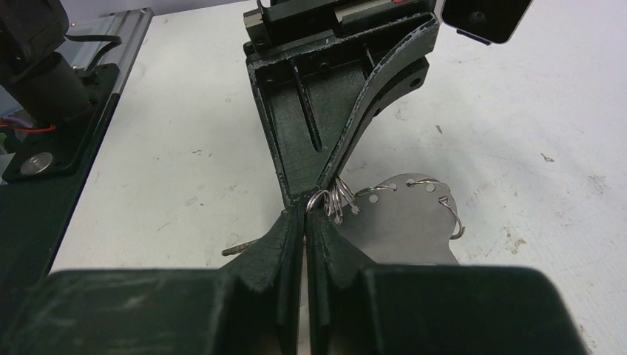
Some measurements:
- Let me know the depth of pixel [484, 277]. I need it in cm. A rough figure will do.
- 3 cm
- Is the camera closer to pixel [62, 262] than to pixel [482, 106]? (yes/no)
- yes
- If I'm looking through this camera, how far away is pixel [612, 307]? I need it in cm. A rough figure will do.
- 20 cm
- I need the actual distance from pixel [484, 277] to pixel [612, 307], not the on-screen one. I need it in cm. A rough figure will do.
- 24 cm
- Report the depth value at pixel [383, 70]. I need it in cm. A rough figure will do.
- 16 cm
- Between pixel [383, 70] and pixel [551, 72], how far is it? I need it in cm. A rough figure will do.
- 31 cm
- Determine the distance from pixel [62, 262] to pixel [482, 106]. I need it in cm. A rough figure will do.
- 40 cm
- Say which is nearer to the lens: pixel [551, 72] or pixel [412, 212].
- pixel [412, 212]
